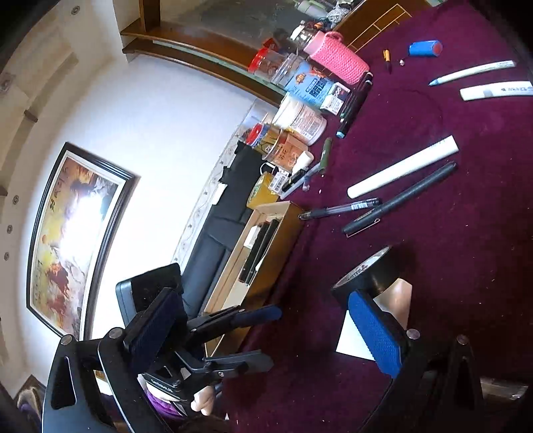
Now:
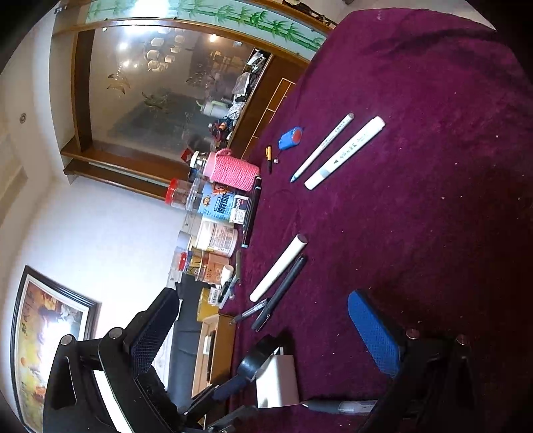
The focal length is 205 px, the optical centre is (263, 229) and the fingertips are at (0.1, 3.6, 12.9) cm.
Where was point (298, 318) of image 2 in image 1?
[431, 235]
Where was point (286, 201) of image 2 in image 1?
[418, 101]
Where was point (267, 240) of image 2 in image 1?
[379, 136]
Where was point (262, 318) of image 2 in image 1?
[364, 222]
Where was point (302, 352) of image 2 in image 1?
[431, 283]
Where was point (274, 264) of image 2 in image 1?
[399, 161]
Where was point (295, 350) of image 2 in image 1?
[417, 277]
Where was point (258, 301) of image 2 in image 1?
[358, 199]
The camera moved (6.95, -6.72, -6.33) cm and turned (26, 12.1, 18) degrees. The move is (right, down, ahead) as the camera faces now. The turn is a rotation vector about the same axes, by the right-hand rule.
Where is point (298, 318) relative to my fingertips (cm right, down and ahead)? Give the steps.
Same point in image 1: (431, 235)
Lens distortion: too large to triangulate
Depth ~ 19.8 cm
Right of the camera ~ 3.7 cm
Down from the camera ~ 9.2 cm
From the fingertips = (right, down, depth) - fingertips = (3.7, 9.2, 19.8) - (0.1, 3.6, 12.9) = (3.6, 5.6, 6.9) cm
If I closed now, would that point be between the fingertips? no
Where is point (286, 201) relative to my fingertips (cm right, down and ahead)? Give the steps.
Same point in image 1: (418, 101)
Lens distortion: too large to triangulate
Depth ~ 32.4 cm
Right of the camera ~ 3.7 cm
Down from the camera ~ -4.6 cm
From the fingertips = (right, down, depth) - fingertips = (3.7, -4.6, 32.4) - (0.1, 3.6, 12.9) = (3.6, -8.2, 19.5) cm
If I closed now, would that point be between the fingertips? no
